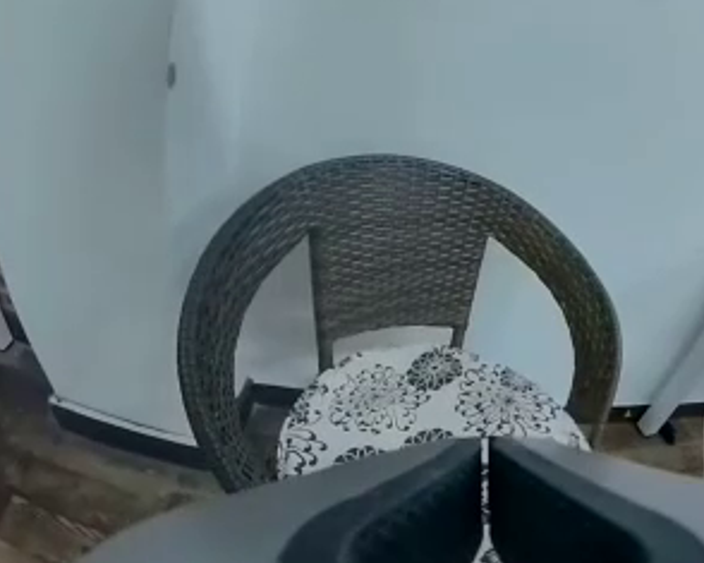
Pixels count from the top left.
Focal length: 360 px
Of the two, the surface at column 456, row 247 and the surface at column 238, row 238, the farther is the surface at column 456, row 247.
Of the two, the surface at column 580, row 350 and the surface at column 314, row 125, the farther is the surface at column 314, row 125.
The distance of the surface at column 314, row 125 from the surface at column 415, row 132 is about 16.0 centimetres.
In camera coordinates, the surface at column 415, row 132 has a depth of 54.2 centimetres.
